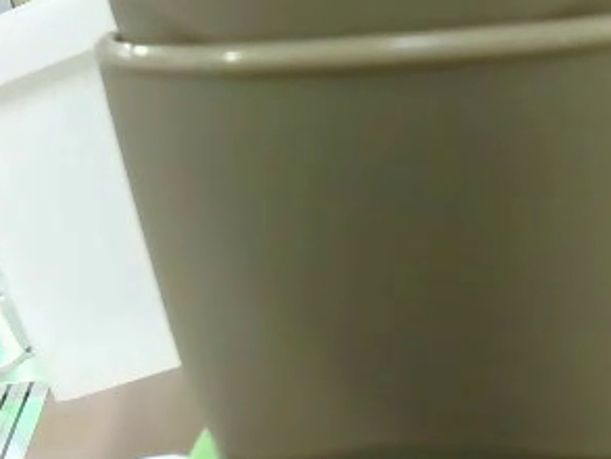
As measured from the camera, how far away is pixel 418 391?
0.07m

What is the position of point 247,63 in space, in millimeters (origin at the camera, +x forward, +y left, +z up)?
(60, 5, 13)

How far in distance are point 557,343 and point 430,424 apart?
0.01m

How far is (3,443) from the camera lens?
773 mm

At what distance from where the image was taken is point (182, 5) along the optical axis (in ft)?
0.21

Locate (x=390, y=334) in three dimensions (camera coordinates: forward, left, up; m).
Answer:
(0.069, -0.008, -0.010)

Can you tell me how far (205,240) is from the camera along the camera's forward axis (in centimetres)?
7.2

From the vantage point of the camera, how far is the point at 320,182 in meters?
0.06

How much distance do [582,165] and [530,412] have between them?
27 mm

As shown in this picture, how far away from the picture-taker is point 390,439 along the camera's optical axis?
7.6 centimetres

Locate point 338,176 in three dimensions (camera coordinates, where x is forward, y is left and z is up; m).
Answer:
(0.062, -0.003, 0.004)

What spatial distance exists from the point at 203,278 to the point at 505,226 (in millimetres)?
30

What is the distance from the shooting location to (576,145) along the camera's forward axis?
5.9 centimetres

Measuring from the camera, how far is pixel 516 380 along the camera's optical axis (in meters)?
0.07

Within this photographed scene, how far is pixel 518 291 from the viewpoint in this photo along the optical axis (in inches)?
2.56

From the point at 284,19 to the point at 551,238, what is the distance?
29mm
